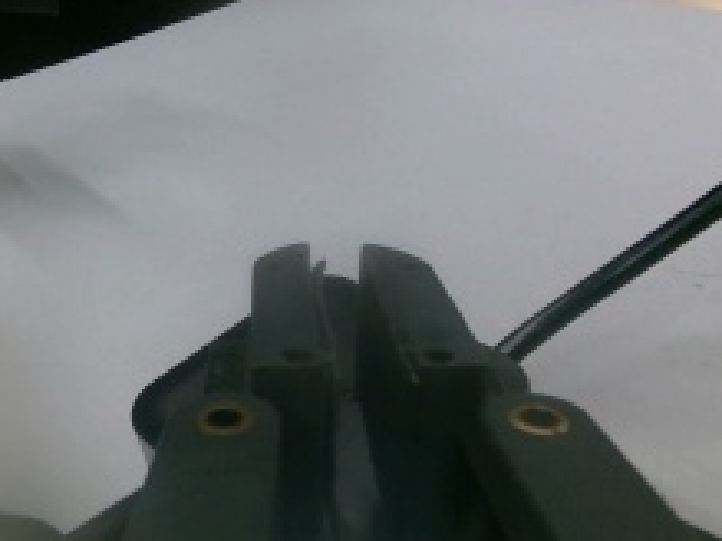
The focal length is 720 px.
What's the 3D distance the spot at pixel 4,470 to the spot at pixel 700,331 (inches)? Approximately 8.2 inches.
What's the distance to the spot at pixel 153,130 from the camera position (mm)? Approximately 381 millimeters.
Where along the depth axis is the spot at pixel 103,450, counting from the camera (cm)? Approximately 20.5 centimeters.
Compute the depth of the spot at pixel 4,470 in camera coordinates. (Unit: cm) Approximately 20.1 centimeters.
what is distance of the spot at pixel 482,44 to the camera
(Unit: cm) Approximately 42.2 centimeters.
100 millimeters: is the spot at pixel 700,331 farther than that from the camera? Yes.
